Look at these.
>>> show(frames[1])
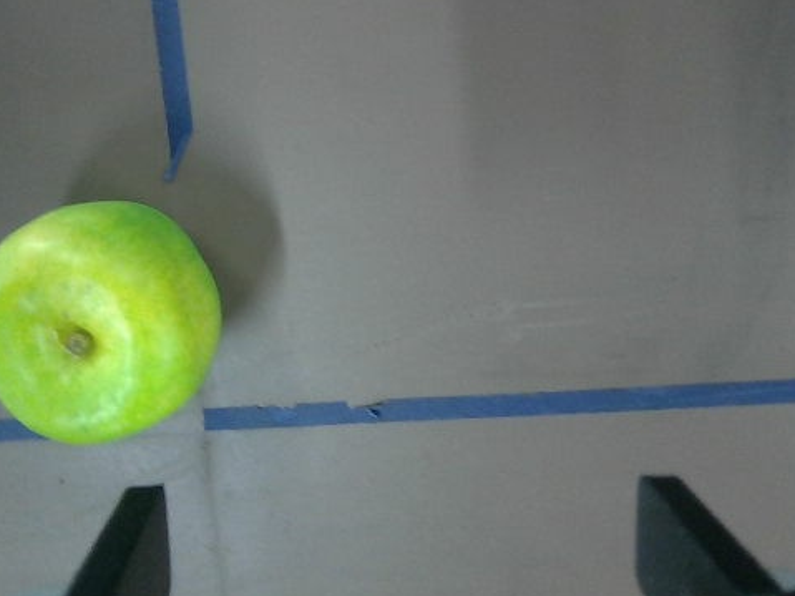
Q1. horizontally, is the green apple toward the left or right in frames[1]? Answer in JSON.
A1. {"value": "left"}

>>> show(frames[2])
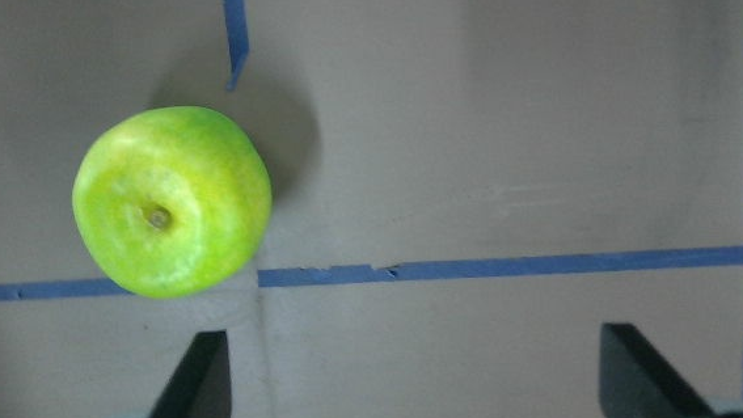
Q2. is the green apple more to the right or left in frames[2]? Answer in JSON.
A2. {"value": "left"}

